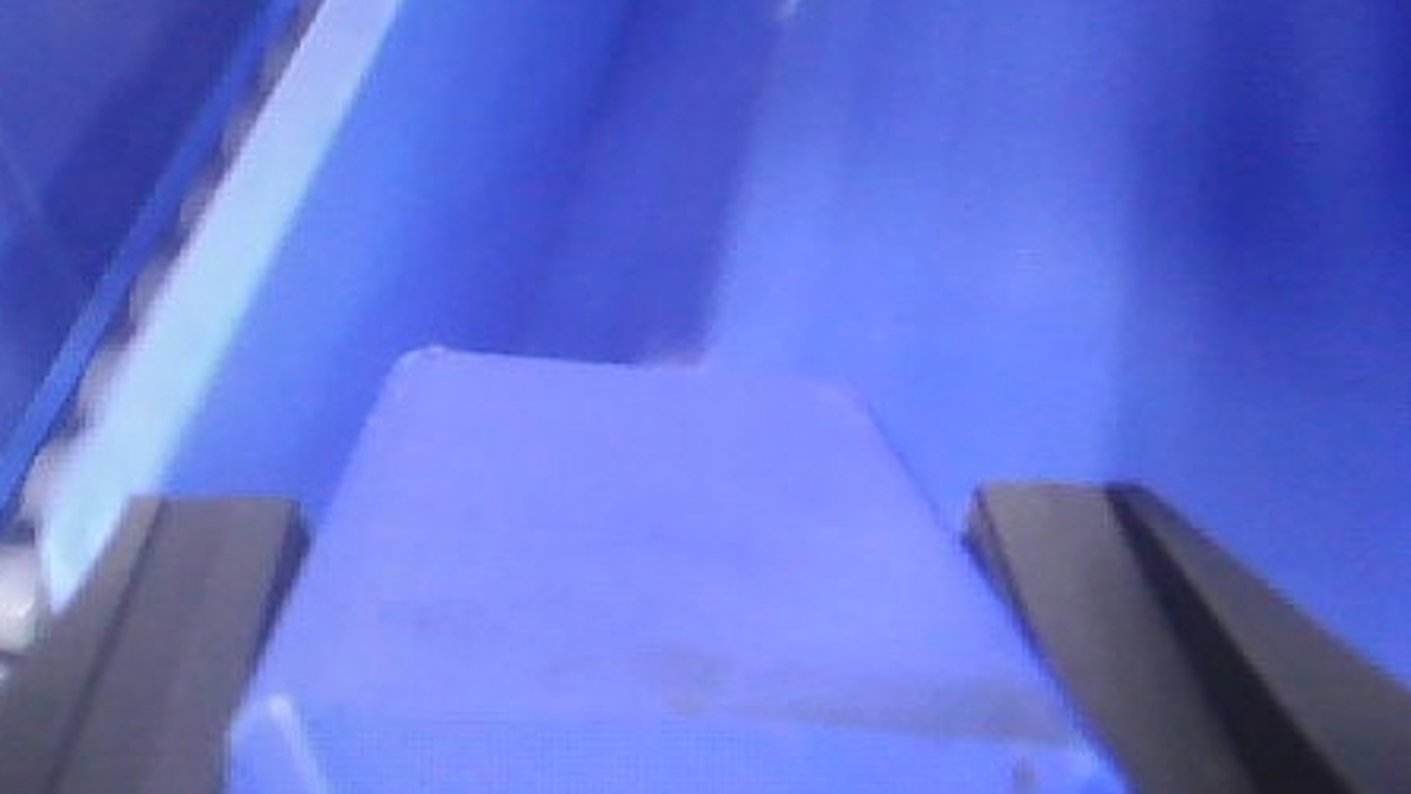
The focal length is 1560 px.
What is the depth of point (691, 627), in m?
0.078
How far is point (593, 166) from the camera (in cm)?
52.8
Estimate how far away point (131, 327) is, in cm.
52.8
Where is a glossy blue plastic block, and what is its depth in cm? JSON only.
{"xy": [646, 691], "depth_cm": 7.1}
